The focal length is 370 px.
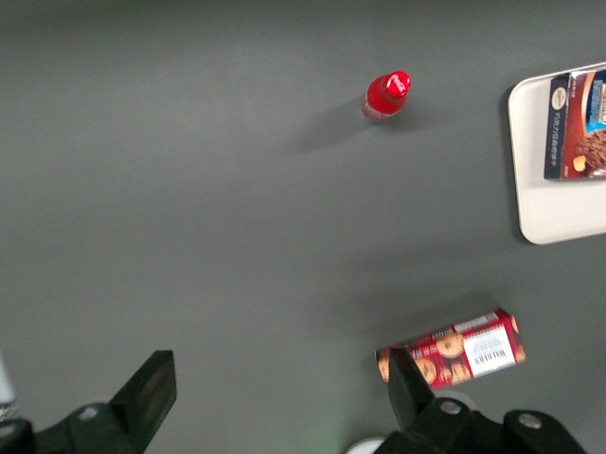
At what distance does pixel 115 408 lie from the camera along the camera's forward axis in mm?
113

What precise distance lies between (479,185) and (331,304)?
30.4 cm

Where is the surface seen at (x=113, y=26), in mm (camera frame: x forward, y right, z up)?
(546, -288, 309)

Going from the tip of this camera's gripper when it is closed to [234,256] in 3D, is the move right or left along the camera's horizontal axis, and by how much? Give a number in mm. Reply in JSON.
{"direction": "left", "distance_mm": 105}

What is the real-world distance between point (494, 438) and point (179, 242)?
0.569m

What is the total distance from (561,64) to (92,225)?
0.767 metres

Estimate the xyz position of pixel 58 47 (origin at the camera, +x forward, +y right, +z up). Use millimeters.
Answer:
(552, -374, 279)

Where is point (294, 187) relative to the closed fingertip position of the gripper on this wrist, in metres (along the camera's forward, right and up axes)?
(0.421, -0.005, 0.123)

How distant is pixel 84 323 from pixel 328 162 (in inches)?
19.55

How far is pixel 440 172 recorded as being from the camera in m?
0.575

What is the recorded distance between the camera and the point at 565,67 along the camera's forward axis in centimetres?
53.9

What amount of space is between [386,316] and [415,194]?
0.687ft

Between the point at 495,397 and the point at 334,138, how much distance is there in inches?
20.70

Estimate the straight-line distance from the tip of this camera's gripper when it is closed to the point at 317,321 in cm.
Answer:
47.2

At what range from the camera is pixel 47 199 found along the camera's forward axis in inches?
23.30

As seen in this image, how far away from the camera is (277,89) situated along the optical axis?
558mm

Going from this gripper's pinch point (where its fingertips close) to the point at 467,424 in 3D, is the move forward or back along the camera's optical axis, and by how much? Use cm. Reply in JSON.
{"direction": "back", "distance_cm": 6.7}

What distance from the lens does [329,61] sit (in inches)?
21.67

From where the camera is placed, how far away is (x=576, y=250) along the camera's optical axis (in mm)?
591

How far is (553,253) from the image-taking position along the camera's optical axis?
1.947 feet

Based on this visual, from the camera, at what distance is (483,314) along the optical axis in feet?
2.011

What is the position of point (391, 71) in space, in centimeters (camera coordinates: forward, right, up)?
(55.0, 12.9, 24.2)
